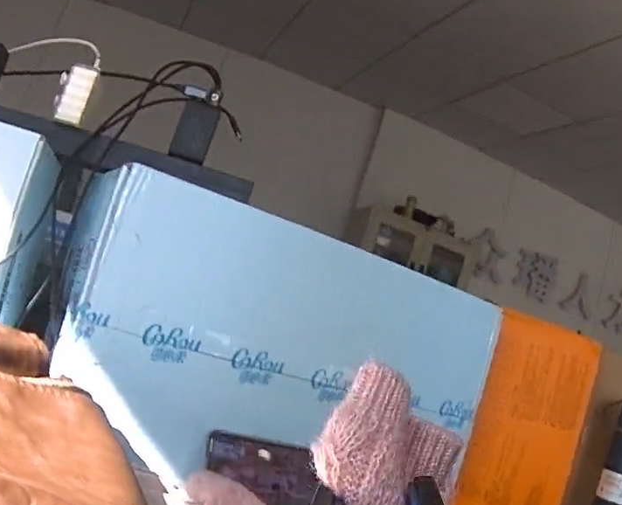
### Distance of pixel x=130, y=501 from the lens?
0.37 metres.

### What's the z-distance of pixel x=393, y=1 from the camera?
3.17 metres.

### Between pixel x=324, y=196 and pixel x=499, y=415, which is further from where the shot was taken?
Pixel x=324, y=196.

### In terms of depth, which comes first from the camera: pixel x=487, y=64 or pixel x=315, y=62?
Pixel x=487, y=64.

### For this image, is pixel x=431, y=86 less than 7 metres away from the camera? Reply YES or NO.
YES.

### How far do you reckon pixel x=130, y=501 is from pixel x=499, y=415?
0.55 metres.

